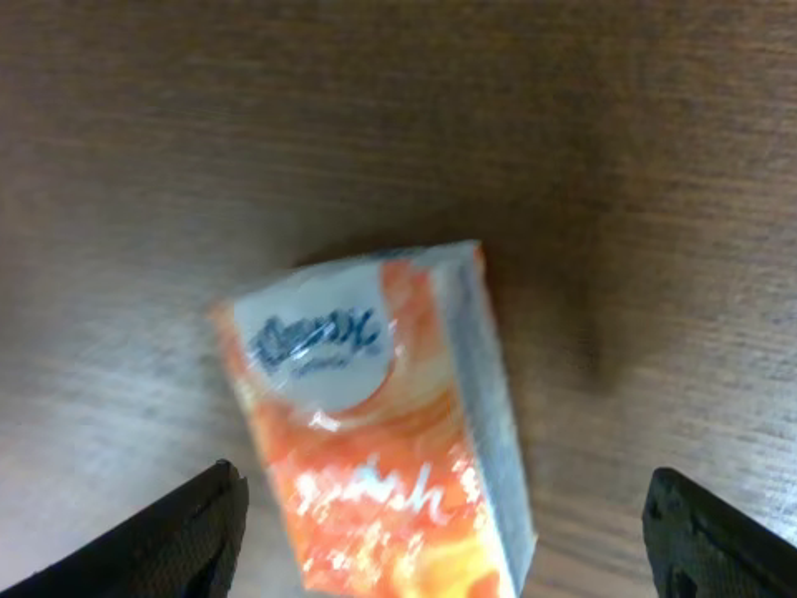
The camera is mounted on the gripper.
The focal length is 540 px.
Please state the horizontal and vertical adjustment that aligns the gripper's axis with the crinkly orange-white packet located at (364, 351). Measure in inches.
Left 0.5 in, up 0.9 in
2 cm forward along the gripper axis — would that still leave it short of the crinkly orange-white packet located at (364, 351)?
No
